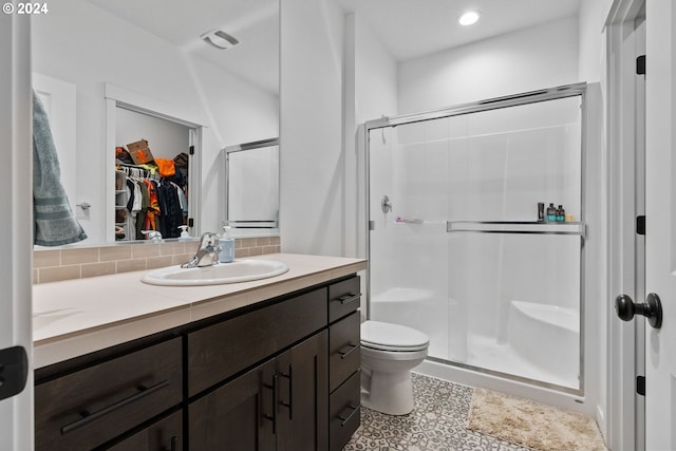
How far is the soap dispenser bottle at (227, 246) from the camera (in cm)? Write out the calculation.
Endpoints: (226, 225), (226, 263)
Real span ≈ 16.7 cm
Span in the image = 263 - 225 = 38 px
Focal length ≈ 330 px
Depth = focal length × real span / span in the image = 330 × 16.7 / 38 = 145.0 cm
